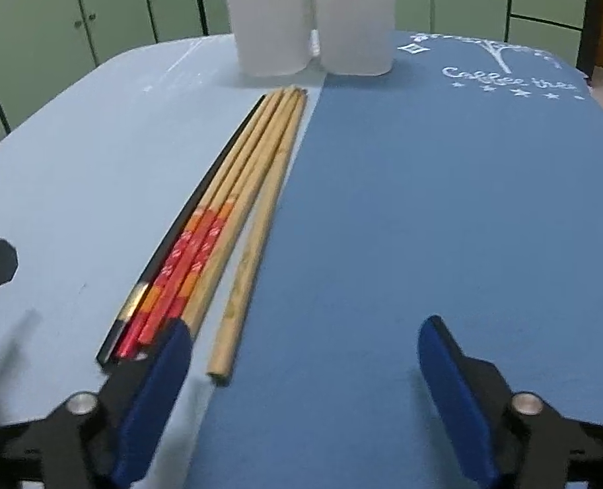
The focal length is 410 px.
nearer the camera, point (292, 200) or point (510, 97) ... Point (292, 200).
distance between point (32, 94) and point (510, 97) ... 63.0 inches.
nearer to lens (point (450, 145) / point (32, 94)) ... Point (450, 145).
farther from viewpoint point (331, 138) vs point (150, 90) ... Point (150, 90).
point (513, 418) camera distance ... 2.6 inches.
